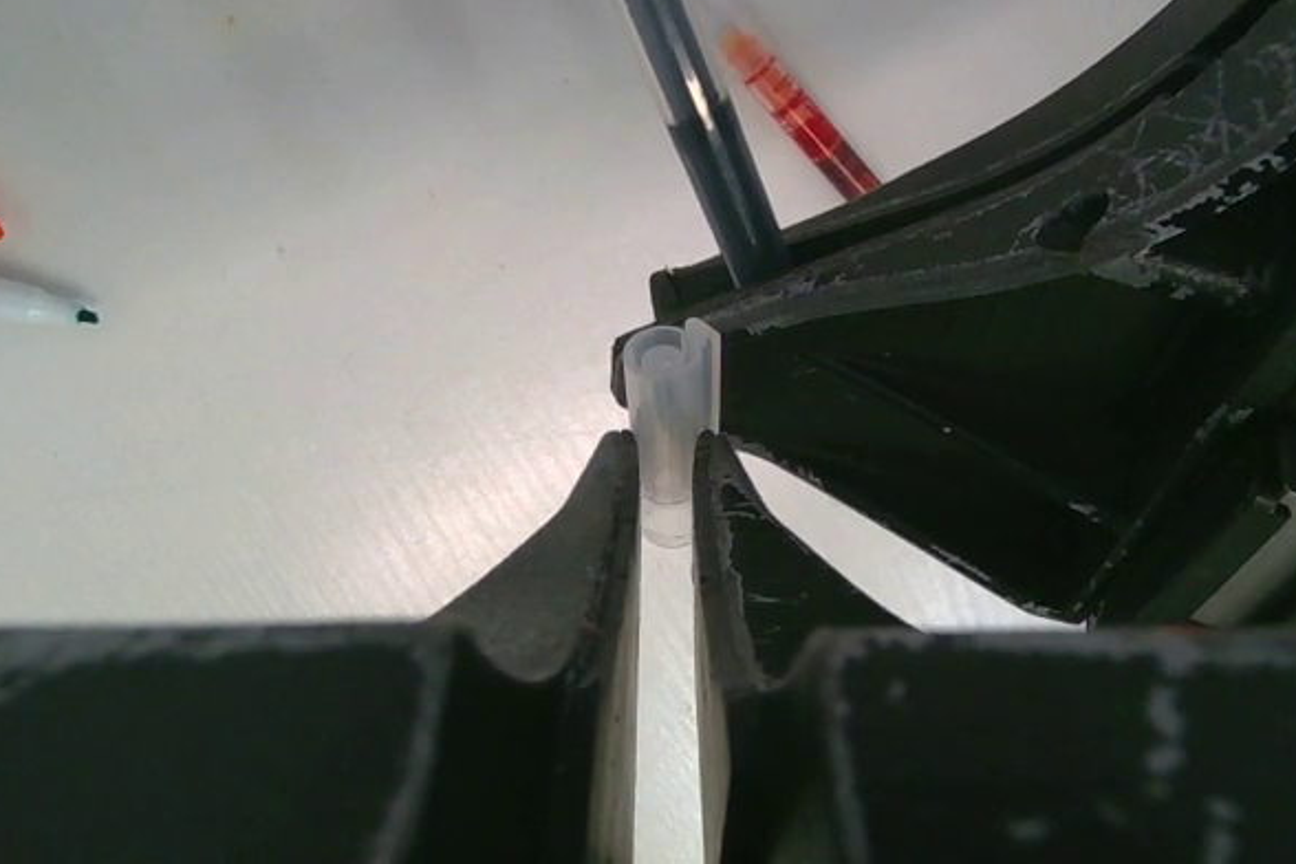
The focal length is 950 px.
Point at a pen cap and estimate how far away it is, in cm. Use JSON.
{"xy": [671, 355], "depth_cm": 14.1}
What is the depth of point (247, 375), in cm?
22.0
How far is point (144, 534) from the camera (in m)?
0.225
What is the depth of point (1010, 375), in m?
0.130
